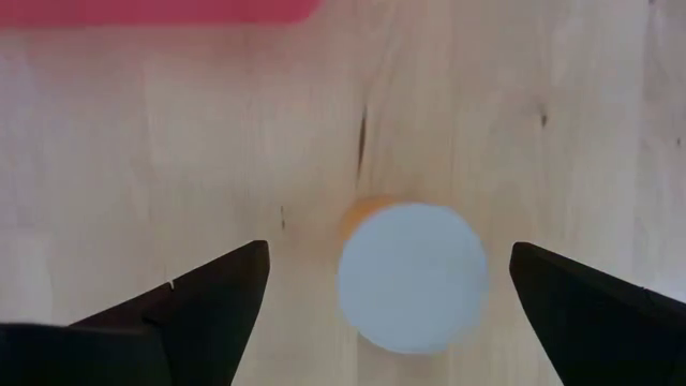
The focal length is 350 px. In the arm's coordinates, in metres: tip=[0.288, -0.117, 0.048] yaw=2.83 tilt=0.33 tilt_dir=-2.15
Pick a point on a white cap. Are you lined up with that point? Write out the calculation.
White cap: pixel (413, 275)
Spot straight below the gripper: (378, 257)
Gap right in the picture ≈ 0.009 m
Gap up in the picture ≈ -0.004 m
Picture right, in the arm's axes = (cos(yaw), sin(yaw)) = (cos(2.83), sin(2.83)) = (-0.952, 0.307)
Picture up, in the arm's axes = (-sin(yaw), cos(yaw)) = (-0.307, -0.952)
Move = gap right × picture right + gap up × picture up = 0.009 × (-0.952, 0.307) + (-0.004) × (-0.307, -0.952) = (-0.007, 0.007) m
New position = tip + move = (0.288, -0.117) + (-0.007, 0.007) = (0.281, -0.110) m
Distance to move = √((-0.007)² + 0.007²) = 0.010 m
Lined up (within 0.02 m)? 0.010 < 0.02, so yes
